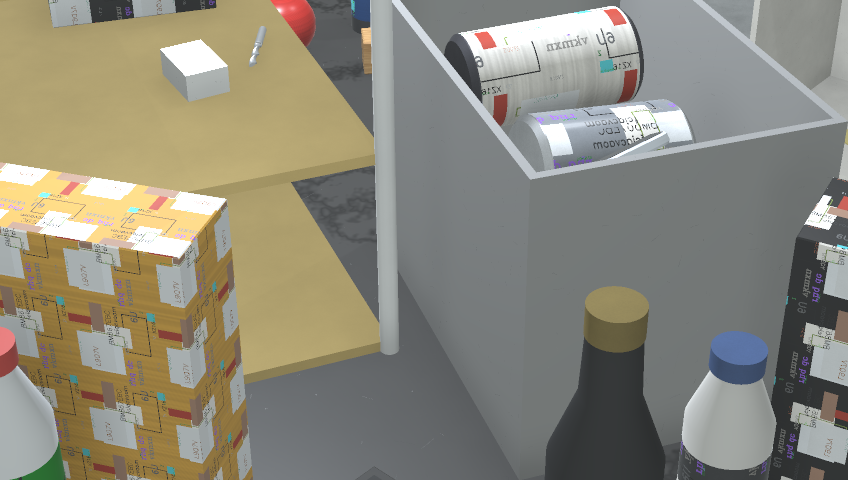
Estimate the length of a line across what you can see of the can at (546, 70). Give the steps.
True size ~ 6.1 cm
Endpoints: (537, 19), (554, 110)
Size in the image = sqrt((554 - 537)**2 + (110 - 19)**2) = 93 px
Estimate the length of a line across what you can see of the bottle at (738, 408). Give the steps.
True size ~ 4.6 cm
Endpoints: (688, 403), (773, 412)
Size in the image = sqrt((773 - 688)**2 + (412 - 403)**2) = 85 px
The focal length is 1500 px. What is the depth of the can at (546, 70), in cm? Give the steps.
Depth = focal length * true size / size in the image = 1500 * 6.1 / 93 = 98.4 cm
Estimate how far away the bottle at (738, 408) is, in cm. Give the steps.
Depth = focal length * true size / size in the image = 1500 * 4.6 / 85 = 81.2 cm
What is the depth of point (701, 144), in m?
0.86
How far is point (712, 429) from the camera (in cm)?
80.7
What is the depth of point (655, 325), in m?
0.91
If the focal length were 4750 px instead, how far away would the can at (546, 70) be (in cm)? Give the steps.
Depth = focal length * true size / size in the image = 4750 * 6.1 / 93 = 311.6 cm
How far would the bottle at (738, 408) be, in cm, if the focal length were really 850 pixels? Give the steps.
Depth = focal length * true size / size in the image = 850 * 4.6 / 85 = 46.0 cm
